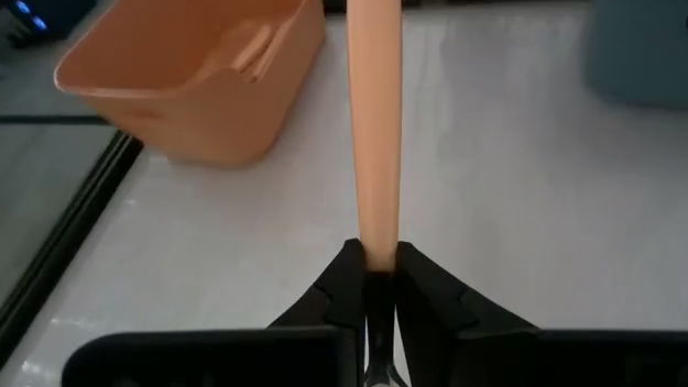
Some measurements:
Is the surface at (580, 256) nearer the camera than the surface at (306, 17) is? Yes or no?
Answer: Yes
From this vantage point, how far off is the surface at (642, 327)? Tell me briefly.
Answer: Depth: 219 millimetres.
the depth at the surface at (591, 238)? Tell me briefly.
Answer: Approximately 252 millimetres.
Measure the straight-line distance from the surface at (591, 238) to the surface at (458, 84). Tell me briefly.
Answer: Around 189 millimetres, point to point.
